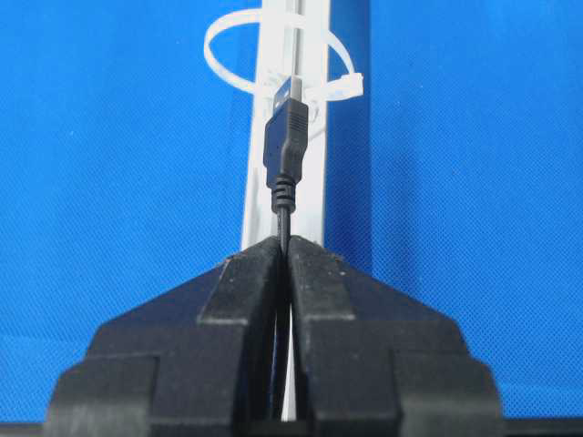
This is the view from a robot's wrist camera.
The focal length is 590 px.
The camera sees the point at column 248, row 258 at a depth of 133 millimetres.
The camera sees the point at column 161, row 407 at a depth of 78 millimetres.
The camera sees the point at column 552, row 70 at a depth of 284 millimetres.
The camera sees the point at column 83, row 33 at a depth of 270 millimetres.
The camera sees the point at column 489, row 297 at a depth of 235 millimetres.
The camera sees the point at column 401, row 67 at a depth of 277 millimetres.
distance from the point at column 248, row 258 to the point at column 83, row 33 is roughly 187 millimetres
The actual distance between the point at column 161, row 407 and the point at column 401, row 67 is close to 232 millimetres.
